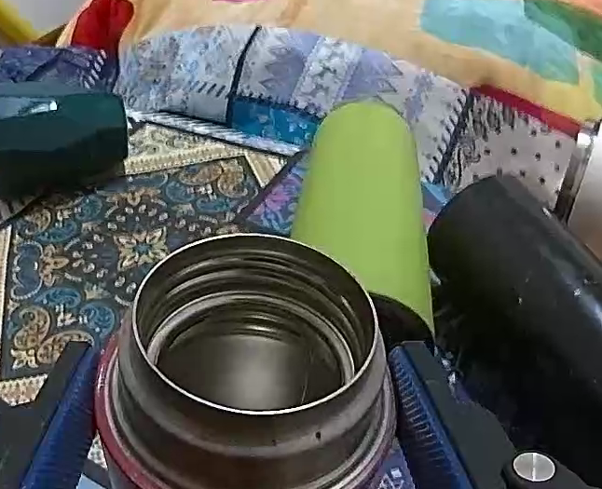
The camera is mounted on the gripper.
Comparing pixel (87, 178) and pixel (587, 319), the smaller distance from the camera belongs to pixel (587, 319).
Taking depth into account, the black flask near (582, 342) and pixel (87, 178) are 30.5 cm apart.
Along the camera's viewing axis, pixel (476, 268) is 23.4 cm out.
The z-distance from the camera to pixel (281, 472) is 9.5 cm.
From the viewpoint of this photo, the black flask near (582, 342) is 19.0 cm away.
The camera sees pixel (381, 203) at a depth of 24.1 cm.
